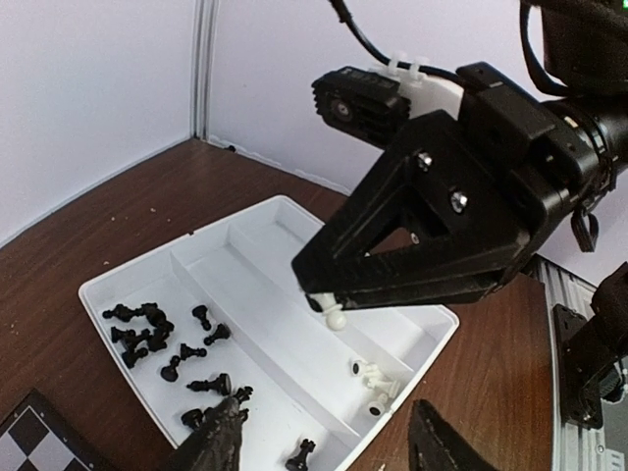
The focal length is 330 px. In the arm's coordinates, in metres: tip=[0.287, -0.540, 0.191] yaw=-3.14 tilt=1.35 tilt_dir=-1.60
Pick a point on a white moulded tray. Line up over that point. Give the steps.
White moulded tray: pixel (230, 267)
Spot straight below the gripper: below the image
Offset right in the image ≈ -0.085 m
Offset up in the image ≈ 0.231 m
Image right, in the arm's axes = (cos(yaw), sin(yaw)) = (cos(-3.14), sin(-3.14)) = (-1.000, -0.002)
Image up, in the arm's axes = (-sin(yaw), cos(yaw)) = (0.002, -1.000)
Move = offset right × image right + offset up × image up = -0.085 × (-1.000, -0.002) + 0.231 × (0.002, -1.000) = (0.085, -0.231) m
Target = tip + move = (0.287, -0.540) + (0.085, -0.231) = (0.372, -0.771) m
Length of the move = √(0.085² + (-0.231)²) = 0.246 m
Lined up before moving (within 0.02 m)? 0.246 ≥ 0.02, so no
